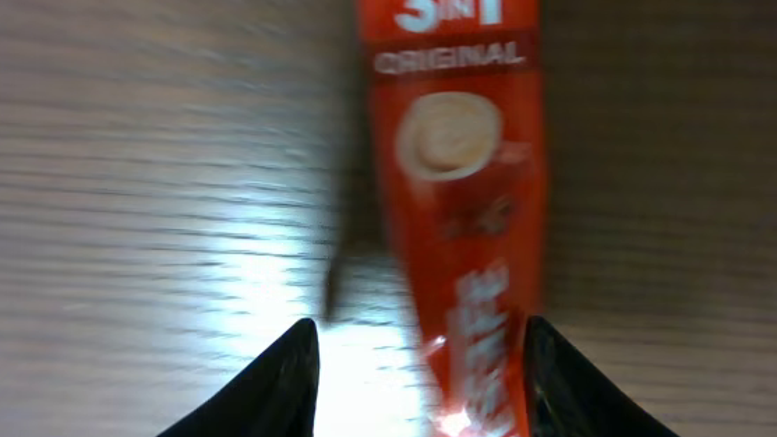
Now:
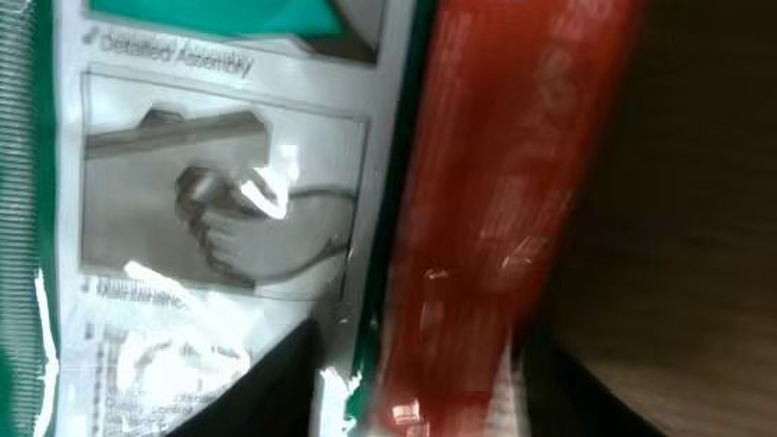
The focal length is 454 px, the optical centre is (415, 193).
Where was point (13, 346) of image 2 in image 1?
out of view
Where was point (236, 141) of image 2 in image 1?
out of view
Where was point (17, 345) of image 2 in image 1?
out of view
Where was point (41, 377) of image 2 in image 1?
out of view
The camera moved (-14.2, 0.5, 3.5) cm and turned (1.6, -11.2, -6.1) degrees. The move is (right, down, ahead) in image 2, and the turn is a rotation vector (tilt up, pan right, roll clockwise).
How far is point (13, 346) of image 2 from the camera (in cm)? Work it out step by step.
Match in image 1: out of view, so can't triangulate
Estimated depth ≈ 9.2 cm
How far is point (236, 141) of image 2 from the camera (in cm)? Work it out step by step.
Match in image 1: out of view, so can't triangulate
Estimated depth ≈ 8.3 cm
